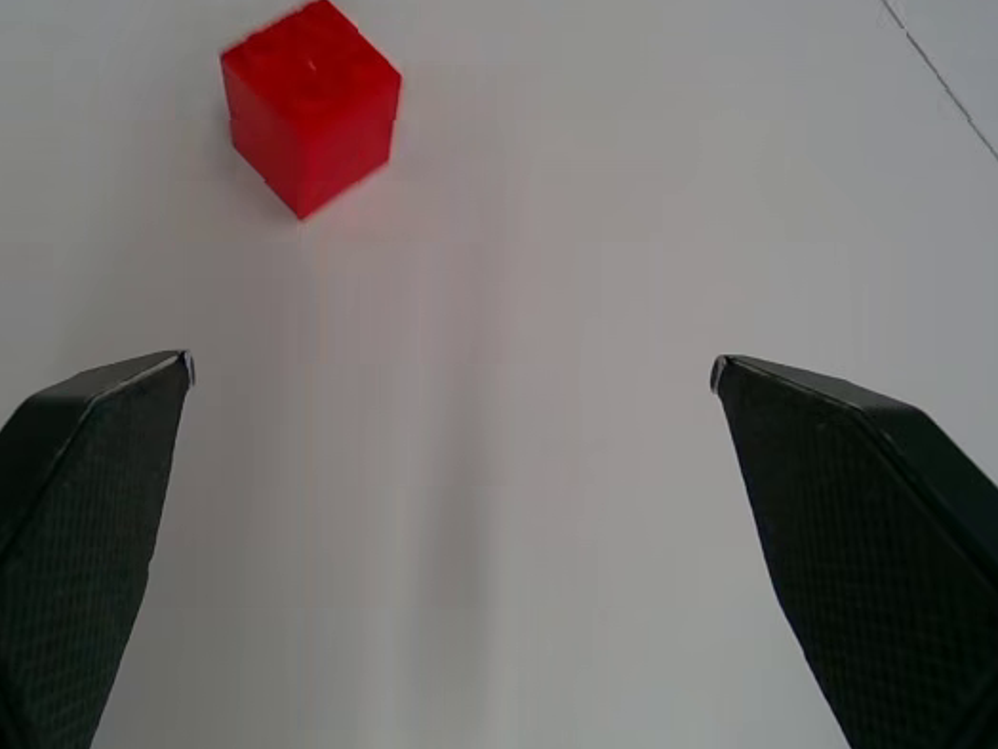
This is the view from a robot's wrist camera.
> Width of the red cube please. (Unit: centimeters) No need to be exact.
5 centimeters
> So how far away from us is the red cube in this picture? (Unit: centimeters) No need to be exact.
19 centimeters
